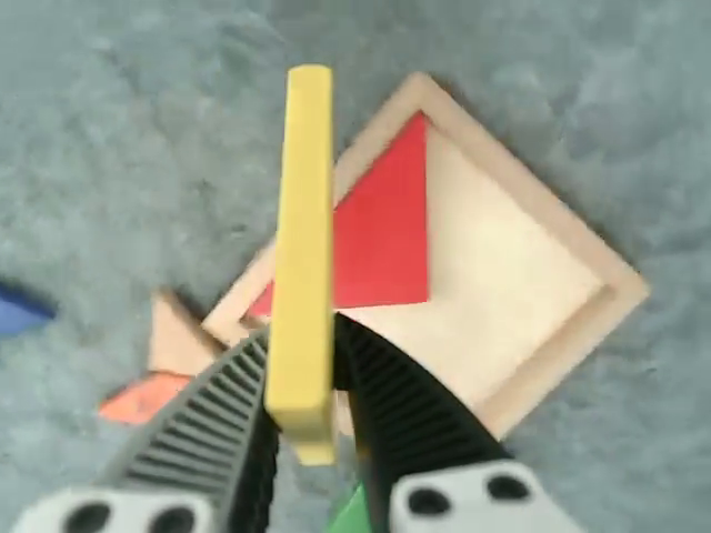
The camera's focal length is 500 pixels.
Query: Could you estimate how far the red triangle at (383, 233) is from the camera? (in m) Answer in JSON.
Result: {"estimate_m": 0.186}
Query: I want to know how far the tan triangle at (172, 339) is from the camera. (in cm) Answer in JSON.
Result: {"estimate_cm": 19.3}
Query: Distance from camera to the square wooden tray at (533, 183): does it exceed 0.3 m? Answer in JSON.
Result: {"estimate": false}
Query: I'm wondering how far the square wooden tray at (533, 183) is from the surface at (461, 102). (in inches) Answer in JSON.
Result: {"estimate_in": 1.6}
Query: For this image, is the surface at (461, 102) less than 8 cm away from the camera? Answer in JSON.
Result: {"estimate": false}
